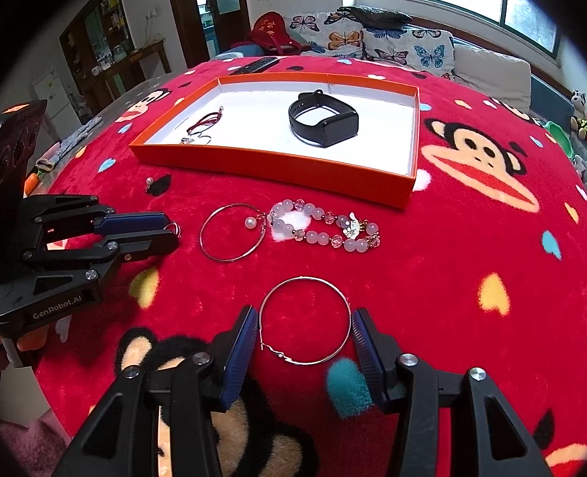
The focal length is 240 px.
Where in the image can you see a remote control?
(257, 64)

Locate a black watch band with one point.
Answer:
[323,123]

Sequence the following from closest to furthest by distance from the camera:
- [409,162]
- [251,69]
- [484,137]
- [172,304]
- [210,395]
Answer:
[210,395], [172,304], [409,162], [484,137], [251,69]

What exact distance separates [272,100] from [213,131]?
90 millimetres

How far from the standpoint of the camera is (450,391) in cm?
5.8

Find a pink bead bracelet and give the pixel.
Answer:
[321, 227]

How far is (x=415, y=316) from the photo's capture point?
0.12 meters

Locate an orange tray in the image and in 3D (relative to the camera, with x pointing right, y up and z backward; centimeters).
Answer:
(270, 167), at (-1.8, 5.3, -17.6)

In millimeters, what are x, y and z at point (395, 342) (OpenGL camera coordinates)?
(40, -41, -85)

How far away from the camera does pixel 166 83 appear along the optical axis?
449mm

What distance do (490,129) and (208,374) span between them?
0.40 metres

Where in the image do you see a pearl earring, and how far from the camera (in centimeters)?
(147,181), 21.5 centimeters

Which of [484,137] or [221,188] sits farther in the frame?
[484,137]

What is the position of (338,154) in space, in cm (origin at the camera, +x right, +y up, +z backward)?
(3.8, 7.2, -19.9)

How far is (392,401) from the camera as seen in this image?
2.41 inches

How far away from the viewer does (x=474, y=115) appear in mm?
253

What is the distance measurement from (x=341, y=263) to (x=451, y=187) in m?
0.12

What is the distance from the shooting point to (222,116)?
0.28 metres

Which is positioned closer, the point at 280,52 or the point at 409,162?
the point at 409,162

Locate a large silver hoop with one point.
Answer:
(262, 310)

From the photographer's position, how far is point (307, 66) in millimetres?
375

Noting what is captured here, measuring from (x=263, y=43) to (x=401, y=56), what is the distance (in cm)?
86.9

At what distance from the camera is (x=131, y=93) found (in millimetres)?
535
